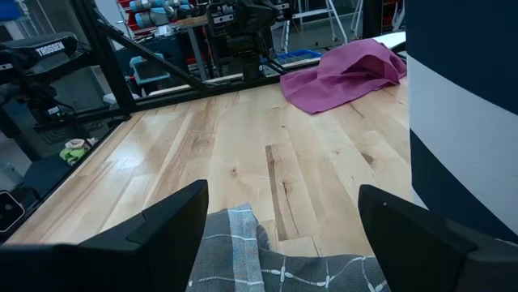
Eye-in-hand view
<question>How far away is the towel at (360,67) from the hand's fingertips? Reply in plain English.</question>
<answer>Straight-line range from the fingertips to the towel at (360,67): 44.7 centimeters.</answer>
<question>Fingertips to the grey cloth at (238,266): how far? Answer in a sentence.</question>
<answer>The grey cloth at (238,266) is located 11.1 centimeters from the end effector's fingertips.</answer>
